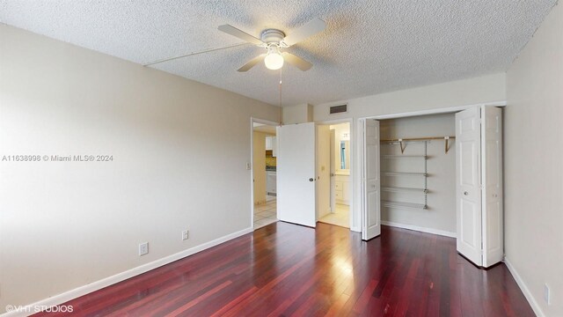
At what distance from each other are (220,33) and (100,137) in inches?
63.9

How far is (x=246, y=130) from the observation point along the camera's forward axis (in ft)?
13.1

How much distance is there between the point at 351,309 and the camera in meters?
2.02

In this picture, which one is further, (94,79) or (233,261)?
(233,261)

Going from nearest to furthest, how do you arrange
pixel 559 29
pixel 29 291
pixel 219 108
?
pixel 559 29 < pixel 29 291 < pixel 219 108

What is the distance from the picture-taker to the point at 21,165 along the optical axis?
6.38ft

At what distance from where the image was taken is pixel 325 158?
16.4 ft

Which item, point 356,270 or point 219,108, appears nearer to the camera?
point 356,270

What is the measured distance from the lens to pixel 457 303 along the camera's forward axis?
6.91 ft

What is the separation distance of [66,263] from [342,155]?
5.75 meters

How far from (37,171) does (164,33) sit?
5.34 ft

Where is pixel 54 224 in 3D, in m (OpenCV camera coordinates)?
(-2.06, 0.60, 2.11)

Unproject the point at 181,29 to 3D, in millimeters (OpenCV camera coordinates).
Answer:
(-832, -1074, 1930)

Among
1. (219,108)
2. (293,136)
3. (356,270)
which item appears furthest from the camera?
(293,136)

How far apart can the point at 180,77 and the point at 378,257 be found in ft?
11.6

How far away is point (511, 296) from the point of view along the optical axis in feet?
7.22

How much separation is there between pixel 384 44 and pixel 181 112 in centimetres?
250

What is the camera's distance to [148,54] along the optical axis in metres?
2.39

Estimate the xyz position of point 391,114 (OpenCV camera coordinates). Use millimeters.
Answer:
(1786, -704, 3744)

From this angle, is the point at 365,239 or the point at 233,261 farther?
the point at 365,239

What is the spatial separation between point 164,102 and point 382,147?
3739 mm

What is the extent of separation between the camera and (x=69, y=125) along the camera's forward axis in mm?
2176

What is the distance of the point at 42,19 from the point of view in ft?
5.91
